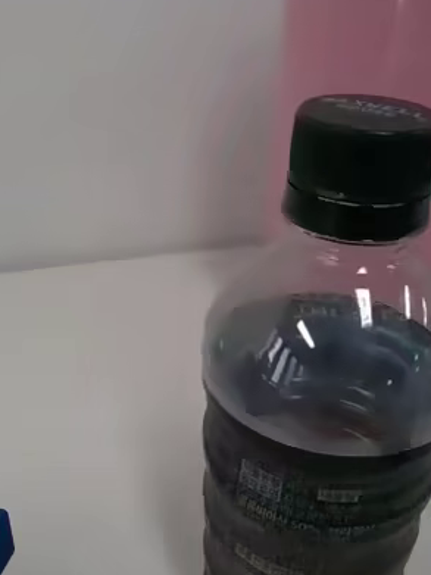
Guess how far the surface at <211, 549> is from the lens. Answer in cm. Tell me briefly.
Somewhere near 18.0 cm.
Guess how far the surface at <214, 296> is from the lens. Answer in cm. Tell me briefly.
Somewhere near 41.2 cm.
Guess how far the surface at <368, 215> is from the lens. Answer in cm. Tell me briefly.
Somewhere near 11.7 cm.
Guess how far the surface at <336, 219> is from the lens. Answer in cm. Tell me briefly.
Somewhere near 12.0 cm.
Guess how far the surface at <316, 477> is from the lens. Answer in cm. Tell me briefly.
Somewhere near 13.2 cm.
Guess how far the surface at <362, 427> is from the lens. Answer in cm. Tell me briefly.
Somewhere near 12.5 cm.
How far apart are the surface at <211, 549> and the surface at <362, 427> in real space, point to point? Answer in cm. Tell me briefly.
roughly 8.4 cm
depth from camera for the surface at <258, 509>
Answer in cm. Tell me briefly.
The camera is 14.5 cm from the surface at <258, 509>.
